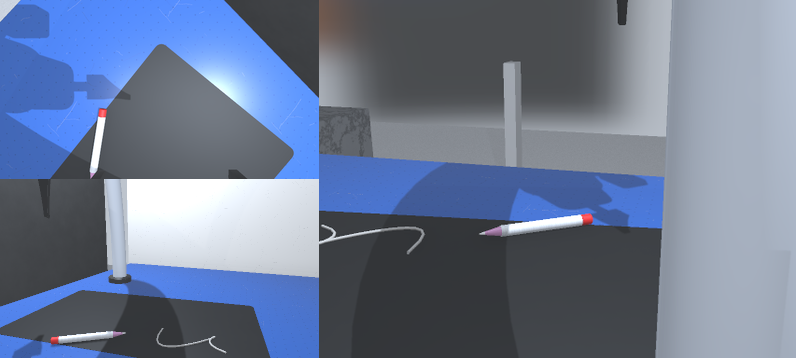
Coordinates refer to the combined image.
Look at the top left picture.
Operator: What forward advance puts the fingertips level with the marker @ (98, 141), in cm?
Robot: 22.4 centimeters.
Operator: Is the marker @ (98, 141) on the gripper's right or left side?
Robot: Left.
